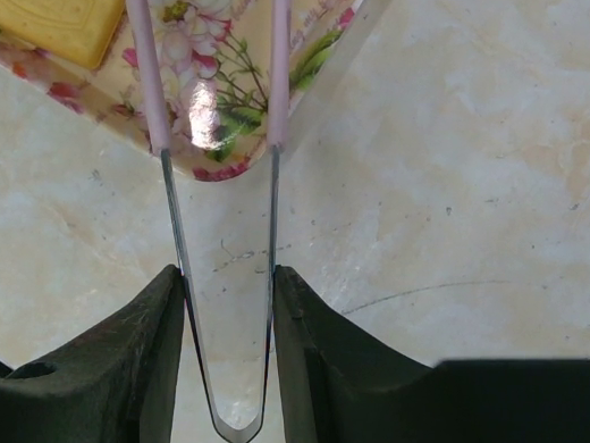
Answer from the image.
<question>Tell me the distance from the viewpoint to the spot at pixel (x=553, y=334).</question>
<answer>21.2 centimetres.</answer>
<question>Tell me the distance from the viewpoint to the spot at pixel (x=52, y=76).</question>
<answer>16.6 centimetres.</answer>
<question>Tell me the distance from the viewpoint to the spot at pixel (x=567, y=247).</question>
<answer>20.8 centimetres.</answer>
<question>Tell me the distance from the viewpoint to the spot at pixel (x=2, y=234).</question>
<answer>18.3 centimetres.</answer>
<question>Tell me the distance from the viewpoint to the spot at pixel (x=473, y=0).</question>
<answer>19.0 centimetres.</answer>
<question>Tell me the distance from the viewpoint to the spot at pixel (x=367, y=52).</question>
<answer>18.9 centimetres.</answer>
<question>Estimate the camera's range to the spot at pixel (x=201, y=232).</question>
<answer>19.1 centimetres.</answer>
<question>How far apart, point to point, are the spot at pixel (x=367, y=52) and the spot at pixel (x=2, y=234)?</question>
<answer>15.9 centimetres.</answer>
